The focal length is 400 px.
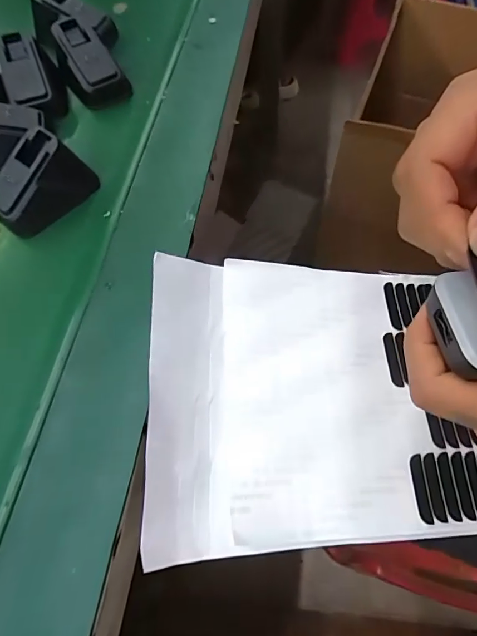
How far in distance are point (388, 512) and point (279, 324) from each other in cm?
12.5

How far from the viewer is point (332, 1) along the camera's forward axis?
112.5cm

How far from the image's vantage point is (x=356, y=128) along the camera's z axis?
1.746 ft

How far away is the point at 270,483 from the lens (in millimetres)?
224

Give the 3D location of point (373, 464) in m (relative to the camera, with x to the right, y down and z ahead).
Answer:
(0.080, 0.086, 0.239)

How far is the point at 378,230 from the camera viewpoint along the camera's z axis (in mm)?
684

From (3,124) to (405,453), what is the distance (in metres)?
0.352

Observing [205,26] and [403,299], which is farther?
[205,26]

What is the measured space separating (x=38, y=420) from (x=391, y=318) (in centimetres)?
23.0

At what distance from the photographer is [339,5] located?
1186mm

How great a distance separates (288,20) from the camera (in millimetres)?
1073

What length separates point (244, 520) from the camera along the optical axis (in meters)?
0.211

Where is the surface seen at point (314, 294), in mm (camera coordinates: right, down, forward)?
(54, -17, 278)

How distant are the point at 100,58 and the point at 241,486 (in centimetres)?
33.9

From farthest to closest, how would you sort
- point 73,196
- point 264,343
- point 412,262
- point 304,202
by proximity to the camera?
point 304,202
point 412,262
point 73,196
point 264,343

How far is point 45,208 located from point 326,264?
1.875ft

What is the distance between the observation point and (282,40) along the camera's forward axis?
115.7 centimetres

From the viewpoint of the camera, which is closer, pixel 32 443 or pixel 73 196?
pixel 32 443

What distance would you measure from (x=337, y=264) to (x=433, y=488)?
1.807ft

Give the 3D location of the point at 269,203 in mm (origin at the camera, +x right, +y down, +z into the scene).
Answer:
(89, -320, 1103)

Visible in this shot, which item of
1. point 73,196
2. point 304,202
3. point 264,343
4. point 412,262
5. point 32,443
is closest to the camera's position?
point 32,443

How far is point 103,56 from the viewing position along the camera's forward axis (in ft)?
1.065
